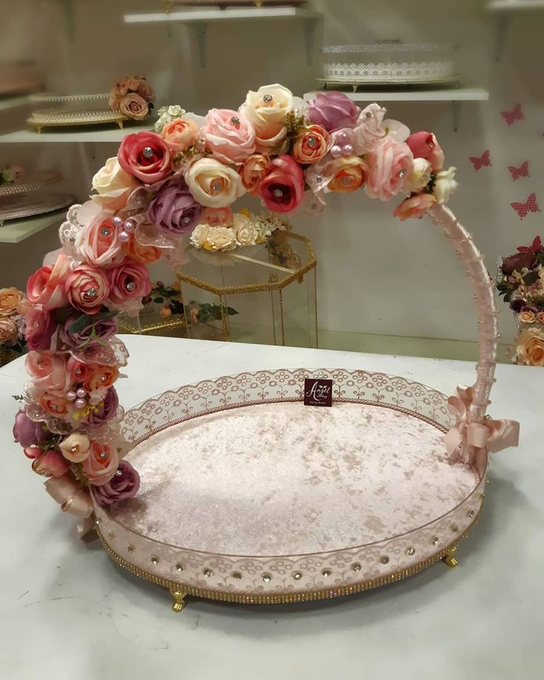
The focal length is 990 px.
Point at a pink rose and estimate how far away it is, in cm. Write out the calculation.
Location: (387, 168)
Edges: (378, 197), (396, 140)
Apparent size = √((396 − 378)² + (197 − 140)²) = 60 px
Physical size ≈ 5.9 cm
Depth = focal length × physical size ÷ apparent size = 990 × 5.9 ÷ 60 = 97.3 cm
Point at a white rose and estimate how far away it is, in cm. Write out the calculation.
Location: (269, 114)
Edges: (265, 151), (271, 85)
Apparent size = √((271 − 265)² + (151 − 85)²) = 66 px
Physical size ≈ 6.2 cm
Depth = focal length × physical size ÷ apparent size = 990 × 6.2 ÷ 66 = 93.0 cm
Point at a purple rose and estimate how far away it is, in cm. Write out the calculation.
Location: (88, 332)
Edges: (60, 337), (117, 327)
Apparent size = √((117 − 60)² + (337 − 327)²) = 58 px
Physical size ≈ 5.7 cm
Depth = focal length × physical size ÷ apparent size = 990 × 5.7 ÷ 58 = 97.3 cm
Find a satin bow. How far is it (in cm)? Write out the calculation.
Location: (477, 433)
Edges: (448, 399), (494, 451)
Apparent size = √((494 − 448)² + (451 − 399)²) = 69 px
Physical size ≈ 8.0 cm
Depth = focal length × physical size ÷ apparent size = 990 × 8.0 ÷ 69 = 114.8 cm
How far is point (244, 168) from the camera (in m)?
0.946
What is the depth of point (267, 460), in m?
1.203
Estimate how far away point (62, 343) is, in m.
0.984
